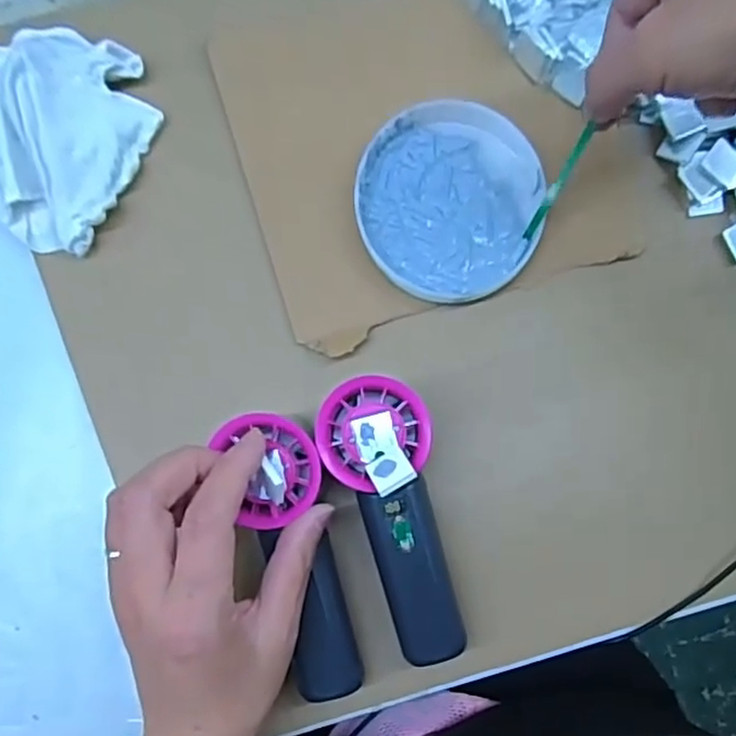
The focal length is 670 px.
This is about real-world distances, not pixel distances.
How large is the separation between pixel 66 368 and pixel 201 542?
0.560 feet

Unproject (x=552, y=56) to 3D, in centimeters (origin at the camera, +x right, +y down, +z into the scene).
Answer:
(10.3, -15.6, 39.7)

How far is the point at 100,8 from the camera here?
0.44 metres

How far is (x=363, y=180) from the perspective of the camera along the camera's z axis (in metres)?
0.40

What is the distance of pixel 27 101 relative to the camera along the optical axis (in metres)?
0.40

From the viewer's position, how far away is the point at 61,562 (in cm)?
39.5

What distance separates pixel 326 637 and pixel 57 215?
0.26 m

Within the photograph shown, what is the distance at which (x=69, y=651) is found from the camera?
0.39 m

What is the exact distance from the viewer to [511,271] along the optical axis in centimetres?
39.1

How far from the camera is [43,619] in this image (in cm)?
38.9

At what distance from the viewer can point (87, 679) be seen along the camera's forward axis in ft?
1.28

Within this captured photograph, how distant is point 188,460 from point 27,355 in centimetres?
16.4

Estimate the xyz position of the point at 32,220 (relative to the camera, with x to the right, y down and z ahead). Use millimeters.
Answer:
(-173, -67, 412)

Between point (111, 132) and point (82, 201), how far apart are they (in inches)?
1.56

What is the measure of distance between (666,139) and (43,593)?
0.44m

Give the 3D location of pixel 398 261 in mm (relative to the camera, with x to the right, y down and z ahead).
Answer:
(21, -50, 399)

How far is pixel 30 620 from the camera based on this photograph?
0.39 metres
